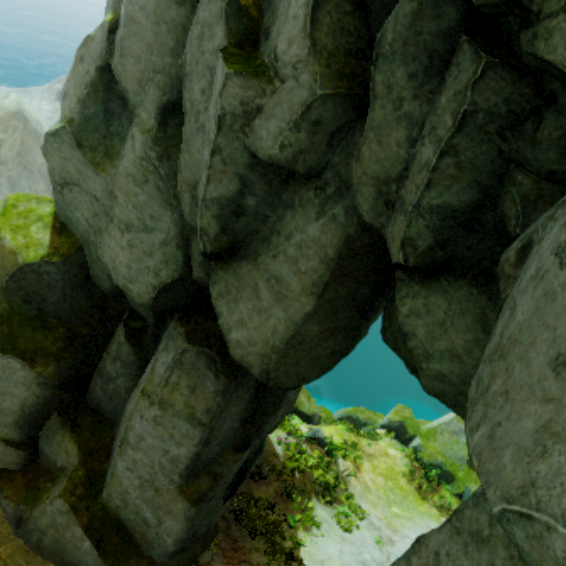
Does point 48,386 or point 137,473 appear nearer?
point 137,473

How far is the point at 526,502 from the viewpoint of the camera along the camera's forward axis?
2.72m

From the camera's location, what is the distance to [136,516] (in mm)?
11811

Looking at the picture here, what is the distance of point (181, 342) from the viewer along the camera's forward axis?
413 inches

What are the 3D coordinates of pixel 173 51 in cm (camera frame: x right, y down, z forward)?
(-166, -340, 867)

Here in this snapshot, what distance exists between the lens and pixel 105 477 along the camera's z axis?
481 inches

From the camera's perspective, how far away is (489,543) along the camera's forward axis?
12.3 feet

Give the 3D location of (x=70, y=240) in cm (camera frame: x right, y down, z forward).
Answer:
(-487, -89, 1254)

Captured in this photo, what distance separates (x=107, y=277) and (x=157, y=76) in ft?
17.0

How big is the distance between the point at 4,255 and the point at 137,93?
528 centimetres

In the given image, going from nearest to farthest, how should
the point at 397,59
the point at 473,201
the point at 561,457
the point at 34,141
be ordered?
the point at 561,457 → the point at 473,201 → the point at 397,59 → the point at 34,141

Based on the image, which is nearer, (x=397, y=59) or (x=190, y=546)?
(x=397, y=59)

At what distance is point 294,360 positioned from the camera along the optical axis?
8811 millimetres

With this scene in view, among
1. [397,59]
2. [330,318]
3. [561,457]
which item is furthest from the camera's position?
[330,318]

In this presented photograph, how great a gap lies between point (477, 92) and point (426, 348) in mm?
2693

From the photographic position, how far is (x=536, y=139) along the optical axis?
444cm

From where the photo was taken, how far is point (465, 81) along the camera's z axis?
4.57 m

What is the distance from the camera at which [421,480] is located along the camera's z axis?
78.0 feet

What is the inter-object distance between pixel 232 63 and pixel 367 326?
4192 mm

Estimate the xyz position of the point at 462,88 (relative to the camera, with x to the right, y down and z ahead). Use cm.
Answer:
(143, -152, 461)

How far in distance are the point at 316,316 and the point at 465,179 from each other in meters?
3.62

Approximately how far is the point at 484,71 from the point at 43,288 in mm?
10927

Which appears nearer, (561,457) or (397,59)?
(561,457)
